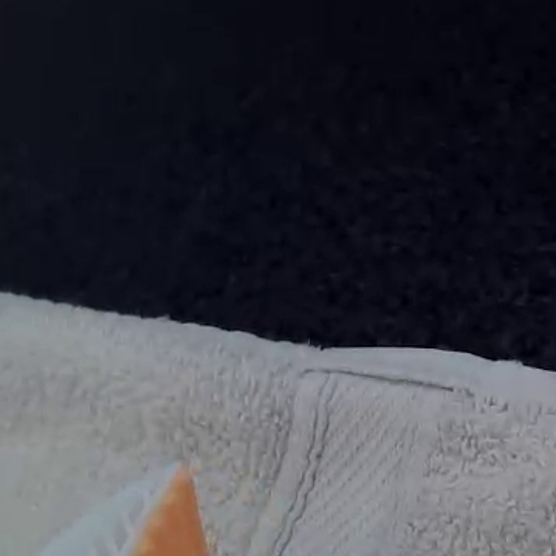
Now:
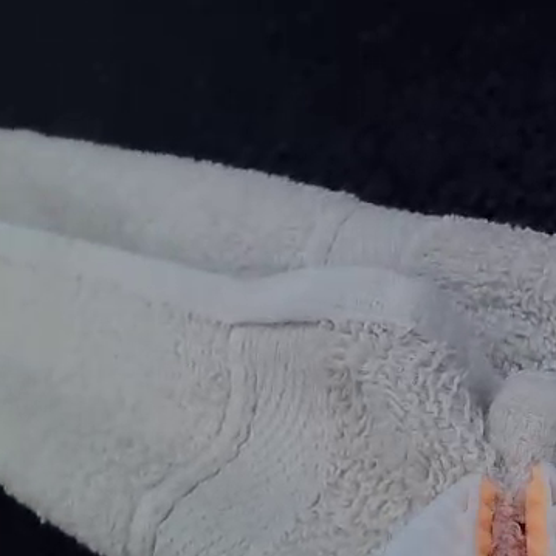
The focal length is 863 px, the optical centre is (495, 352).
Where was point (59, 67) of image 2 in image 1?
out of view
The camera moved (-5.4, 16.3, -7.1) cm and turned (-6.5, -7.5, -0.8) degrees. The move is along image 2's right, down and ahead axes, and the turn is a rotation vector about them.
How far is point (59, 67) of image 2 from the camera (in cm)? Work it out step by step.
In image 1: out of view, so can't triangulate
Depth by eye ≈ 27.9 cm
